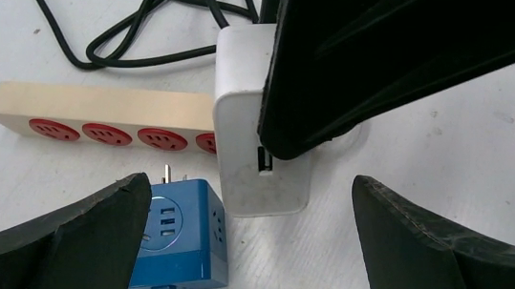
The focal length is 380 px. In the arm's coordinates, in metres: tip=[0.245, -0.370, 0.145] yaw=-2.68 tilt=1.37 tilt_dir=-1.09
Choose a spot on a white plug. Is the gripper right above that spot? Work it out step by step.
White plug: pixel (263, 185)
Going straight down, the gripper lands at: (249, 184)
Gap right in the image ≈ 0.007 m
Gap up in the image ≈ -0.008 m
Image right, in the arm's axes = (cos(yaw), sin(yaw)) = (cos(-2.68), sin(-2.68)) = (-0.895, -0.445)
Image up, in the arm's axes = (-sin(yaw), cos(yaw)) = (0.445, -0.895)
Move = gap right × image right + gap up × image up = 0.007 × (-0.895, -0.445) + (-0.008) × (0.445, -0.895) = (-0.010, 0.004) m
New position = tip + move = (0.245, -0.370) + (-0.010, 0.004) = (0.235, -0.366) m
Length of the move = √((-0.010)² + 0.004²) = 0.011 m
Lined up (within 0.02 m)? 0.011 < 0.02, so yes
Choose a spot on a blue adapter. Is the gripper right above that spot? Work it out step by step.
Blue adapter: pixel (182, 257)
Going straight down, the gripper lands at: (249, 184)
Gap right in the image ≈ -0.045 m
Gap up in the image ≈ -0.016 m
Image right, in the arm's axes = (cos(yaw), sin(yaw)) = (cos(-2.68), sin(-2.68)) = (-0.895, -0.445)
Image up, in the arm's axes = (-sin(yaw), cos(yaw)) = (0.445, -0.895)
Move = gap right × image right + gap up × image up = -0.045 × (-0.895, -0.445) + (-0.016) × (0.445, -0.895) = (0.033, 0.034) m
New position = tip + move = (0.245, -0.370) + (0.033, 0.034) = (0.278, -0.336) m
Length of the move = √(0.033² + 0.034²) = 0.047 m
Lined up (within 0.02 m)? 0.047 ≥ 0.02, so no
